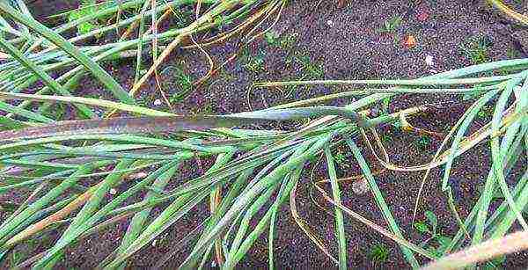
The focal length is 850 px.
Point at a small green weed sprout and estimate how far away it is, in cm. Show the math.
Pixel: (432, 234)
Endpoints: (425, 211), (443, 254)
Apparent size = sqrt((443 - 425)^2 + (254 - 211)^2) = 47 px
True size ≈ 6.0 cm
Distance from the camera = focal length * true size / apparent size = 850 * 6.0 / 47 = 108.5 cm
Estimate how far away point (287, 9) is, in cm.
141.9
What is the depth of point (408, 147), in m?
1.192
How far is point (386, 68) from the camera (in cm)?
128.7
